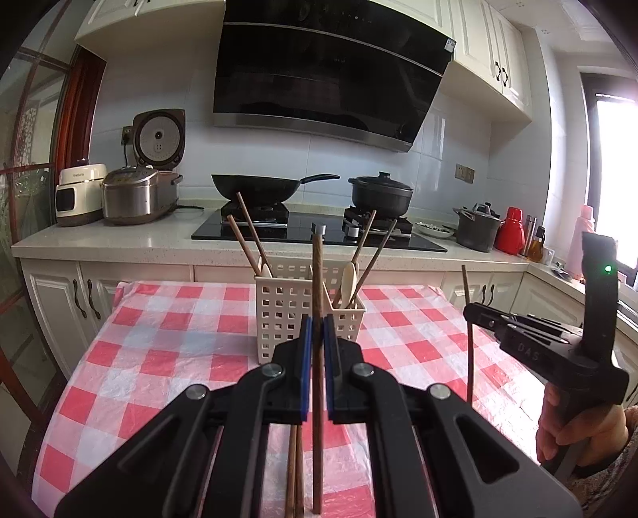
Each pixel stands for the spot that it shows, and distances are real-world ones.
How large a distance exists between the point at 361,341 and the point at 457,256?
53.1 cm

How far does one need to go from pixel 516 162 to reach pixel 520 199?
23.9cm

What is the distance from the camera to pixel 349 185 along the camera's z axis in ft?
3.80

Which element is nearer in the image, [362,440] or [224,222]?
[362,440]

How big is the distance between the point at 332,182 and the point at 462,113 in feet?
3.26

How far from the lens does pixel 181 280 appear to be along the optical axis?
1.773ft

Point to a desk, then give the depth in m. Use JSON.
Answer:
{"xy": [168, 339], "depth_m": 0.348}

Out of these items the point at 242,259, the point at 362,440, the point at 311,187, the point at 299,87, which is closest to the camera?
the point at 362,440

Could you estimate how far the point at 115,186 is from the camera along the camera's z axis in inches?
21.79

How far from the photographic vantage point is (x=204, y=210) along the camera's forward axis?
2.989ft

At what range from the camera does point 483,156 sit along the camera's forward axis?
4.143 ft

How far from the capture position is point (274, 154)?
1017 mm

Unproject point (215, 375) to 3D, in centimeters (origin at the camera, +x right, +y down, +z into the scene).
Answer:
(-14.5, 16.0, 30.3)

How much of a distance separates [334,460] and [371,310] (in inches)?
14.49

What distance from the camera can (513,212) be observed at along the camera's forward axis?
94.1cm

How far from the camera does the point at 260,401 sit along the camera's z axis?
0.213 feet

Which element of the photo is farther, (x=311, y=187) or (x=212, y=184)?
(x=311, y=187)

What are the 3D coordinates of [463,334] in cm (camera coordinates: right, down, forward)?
(32.5, 16.1, 46.5)
